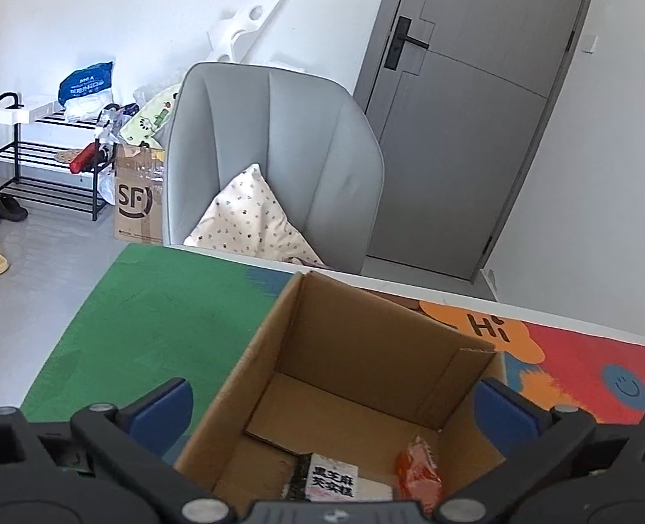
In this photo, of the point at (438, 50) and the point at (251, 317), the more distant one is the point at (438, 50).
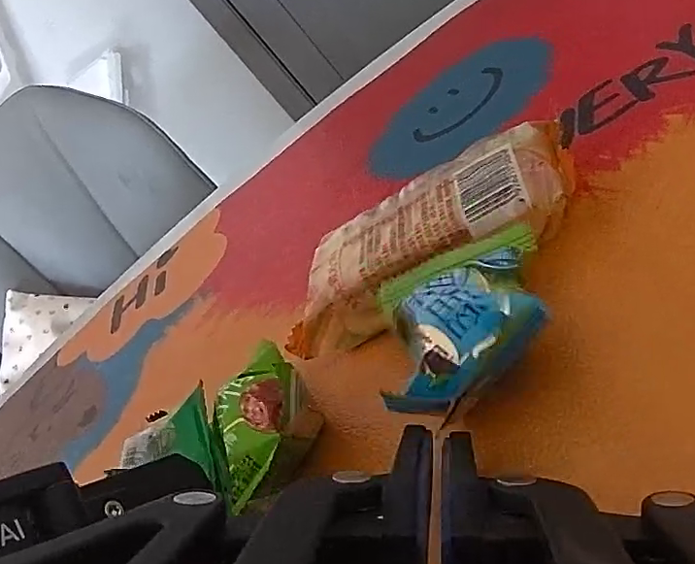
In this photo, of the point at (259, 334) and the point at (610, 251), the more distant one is the point at (259, 334).
